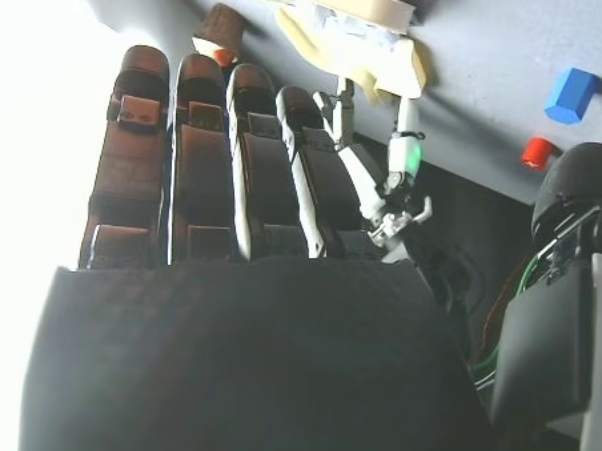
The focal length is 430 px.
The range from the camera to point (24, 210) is 60 centimetres.
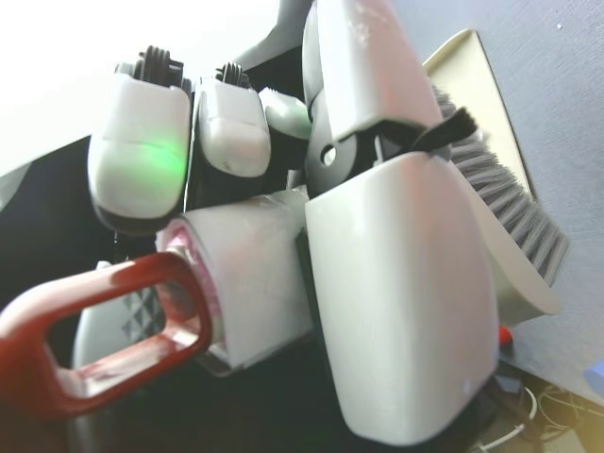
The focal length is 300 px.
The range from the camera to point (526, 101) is 24 centimetres.
